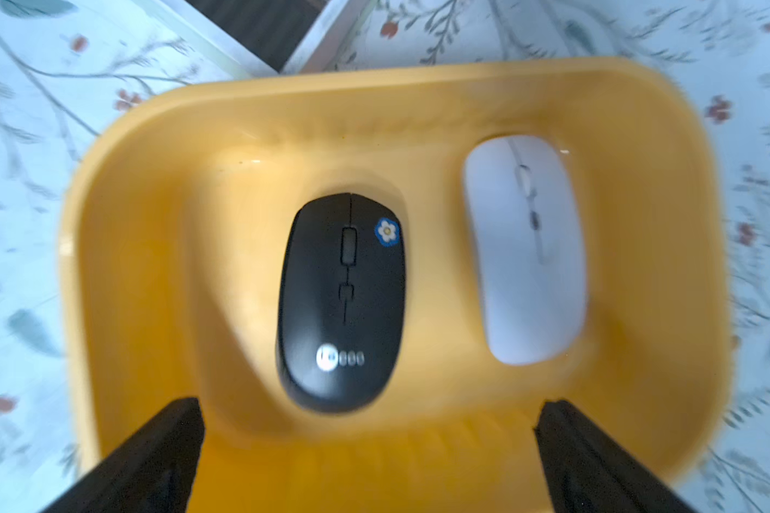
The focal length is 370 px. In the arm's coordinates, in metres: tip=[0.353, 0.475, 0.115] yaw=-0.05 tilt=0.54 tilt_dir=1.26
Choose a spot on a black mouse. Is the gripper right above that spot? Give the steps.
Black mouse: pixel (342, 303)
Spot straight below the gripper: (355, 346)
Offset right in the image ≈ -0.006 m
Offset up in the image ≈ 0.017 m
Image right, in the arm's axes = (cos(yaw), sin(yaw)) = (cos(-0.05), sin(-0.05)) = (0.999, -0.050)
Image up, in the arm's axes = (-sin(yaw), cos(yaw)) = (0.050, 0.999)
Move = offset right × image right + offset up × image up = -0.006 × (0.999, -0.050) + 0.017 × (0.050, 0.999) = (-0.005, 0.017) m
Target = tip + move = (0.353, 0.475) + (-0.005, 0.017) = (0.348, 0.492) m
Length of the move = √((-0.005)² + 0.017²) = 0.018 m
Lined up (within 0.02 m)? 0.018 < 0.02, so yes
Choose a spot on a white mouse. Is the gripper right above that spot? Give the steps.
White mouse: pixel (527, 252)
Spot straight below the gripper: (355, 346)
Offset right in the image ≈ 0.084 m
Offset up in the image ≈ 0.036 m
Image right, in the arm's axes = (cos(yaw), sin(yaw)) = (cos(-0.05), sin(-0.05)) = (0.999, -0.050)
Image up, in the arm's axes = (-sin(yaw), cos(yaw)) = (0.050, 0.999)
Move = offset right × image right + offset up × image up = 0.084 × (0.999, -0.050) + 0.036 × (0.050, 0.999) = (0.086, 0.032) m
Target = tip + move = (0.353, 0.475) + (0.086, 0.032) = (0.439, 0.507) m
Length of the move = √(0.086² + 0.032²) = 0.092 m
Lined up (within 0.02 m)? 0.092 ≥ 0.02, so no
